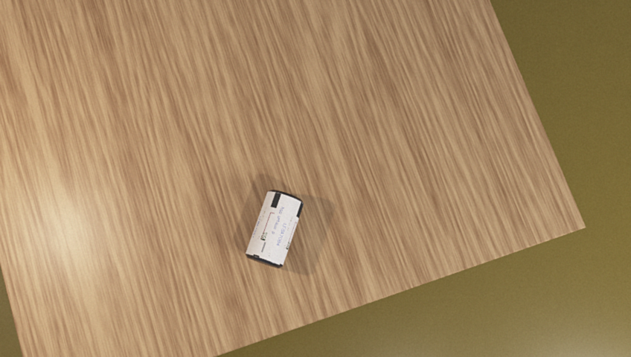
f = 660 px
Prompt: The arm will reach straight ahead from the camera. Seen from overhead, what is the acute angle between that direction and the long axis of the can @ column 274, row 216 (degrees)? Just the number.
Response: 14

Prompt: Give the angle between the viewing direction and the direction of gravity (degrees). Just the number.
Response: 12

